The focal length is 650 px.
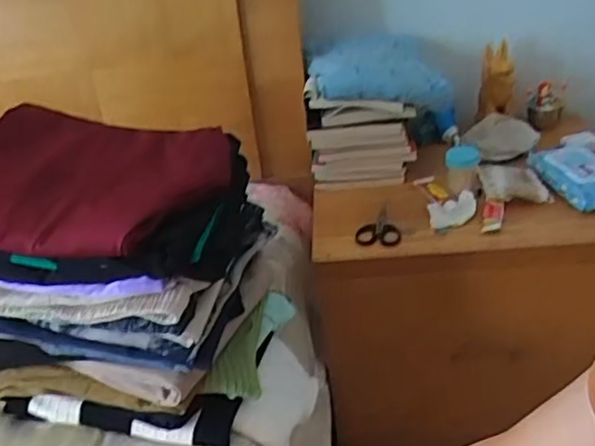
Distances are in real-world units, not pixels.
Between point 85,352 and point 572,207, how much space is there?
693 mm

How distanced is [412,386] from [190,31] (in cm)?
66.9

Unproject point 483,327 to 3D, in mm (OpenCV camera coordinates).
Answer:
(274, 154, 961)

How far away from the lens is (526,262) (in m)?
0.89

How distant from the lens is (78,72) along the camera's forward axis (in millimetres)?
1072

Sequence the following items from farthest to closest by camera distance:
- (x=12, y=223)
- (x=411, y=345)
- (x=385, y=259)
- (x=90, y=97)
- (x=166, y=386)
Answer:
1. (x=90, y=97)
2. (x=411, y=345)
3. (x=385, y=259)
4. (x=166, y=386)
5. (x=12, y=223)

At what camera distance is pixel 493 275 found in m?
0.90

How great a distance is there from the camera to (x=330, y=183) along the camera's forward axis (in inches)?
41.74

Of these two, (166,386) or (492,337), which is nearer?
(166,386)

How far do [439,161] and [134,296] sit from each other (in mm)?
649

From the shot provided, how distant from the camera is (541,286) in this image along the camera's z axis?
91.3 cm

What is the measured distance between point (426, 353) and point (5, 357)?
602mm

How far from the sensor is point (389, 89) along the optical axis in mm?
983

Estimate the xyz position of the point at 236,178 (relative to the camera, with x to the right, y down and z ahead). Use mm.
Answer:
(-68, -49, 715)

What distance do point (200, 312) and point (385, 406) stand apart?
530 mm

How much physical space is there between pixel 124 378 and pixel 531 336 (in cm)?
59.8

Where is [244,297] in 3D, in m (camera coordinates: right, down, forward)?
(-0.066, 0.092, 0.799)

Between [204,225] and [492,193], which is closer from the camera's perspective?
[204,225]

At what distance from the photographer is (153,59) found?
3.403 ft

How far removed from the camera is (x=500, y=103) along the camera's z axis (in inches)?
44.96

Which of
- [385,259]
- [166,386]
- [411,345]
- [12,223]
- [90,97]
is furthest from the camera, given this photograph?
[90,97]

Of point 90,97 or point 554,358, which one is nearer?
point 554,358

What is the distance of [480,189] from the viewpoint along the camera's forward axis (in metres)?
1.01
